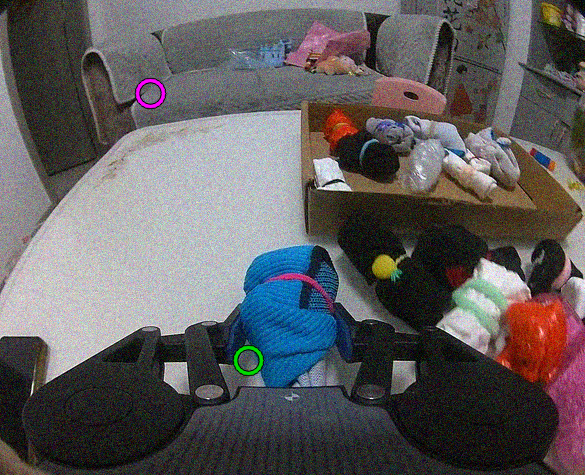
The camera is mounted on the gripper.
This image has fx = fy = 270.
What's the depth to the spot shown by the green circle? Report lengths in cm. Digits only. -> 15.5
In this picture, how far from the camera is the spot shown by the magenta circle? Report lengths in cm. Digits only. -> 100.2
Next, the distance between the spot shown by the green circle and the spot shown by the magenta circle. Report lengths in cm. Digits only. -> 132.6
